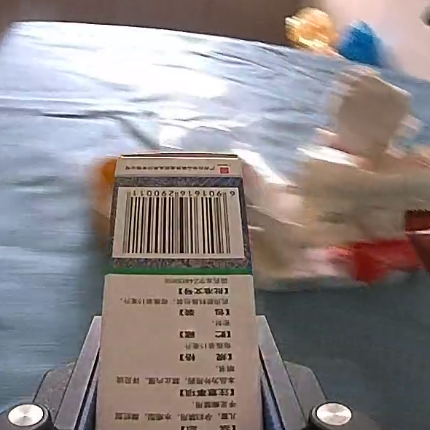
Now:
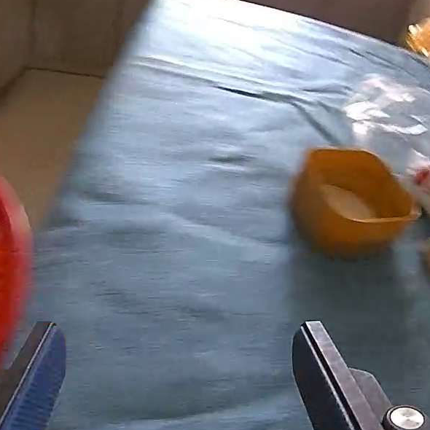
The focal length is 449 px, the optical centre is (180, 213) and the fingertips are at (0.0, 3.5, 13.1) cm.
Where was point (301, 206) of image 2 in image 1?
[99, 214]
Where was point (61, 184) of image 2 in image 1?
out of view
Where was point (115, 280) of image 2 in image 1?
out of view
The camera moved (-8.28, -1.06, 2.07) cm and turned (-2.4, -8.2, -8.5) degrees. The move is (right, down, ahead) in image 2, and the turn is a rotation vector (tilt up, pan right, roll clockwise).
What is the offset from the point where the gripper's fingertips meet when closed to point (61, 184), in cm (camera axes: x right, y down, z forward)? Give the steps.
In image 1: out of view, so can't triangulate
Depth ≈ 24.1 cm
Right of the camera = (x - centre x) × depth / focal length = (61 - 180) × 24.1 / 449 = -6.4 cm
Down from the camera = (y - centre y) × depth / focal length = (184 - 213) × 24.1 / 449 = -1.6 cm
Offset = (right, down, depth) - fingertips = (-6.4, -1.6, 24.1) - (0.0, 3.5, 13.1) = (-6.4, -5.1, 11.0) cm
Would closing now pinch that exact spot? no
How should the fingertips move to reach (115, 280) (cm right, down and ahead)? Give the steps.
In image 1: out of view, so can't triangulate
Depth ≈ 20.1 cm
Right of the camera = (x - centre x) × depth / focal length = (115 - 180) × 20.1 / 449 = -2.9 cm
Down from the camera = (y - centre y) × depth / focal length = (280 - 213) × 20.1 / 449 = 3.0 cm
Offset = (right, down, depth) - fingertips = (-2.9, 3.0, 20.1) - (0.0, 3.5, 13.1) = (-2.9, -0.5, 7.0) cm
Would closing now pinch that exact spot? no
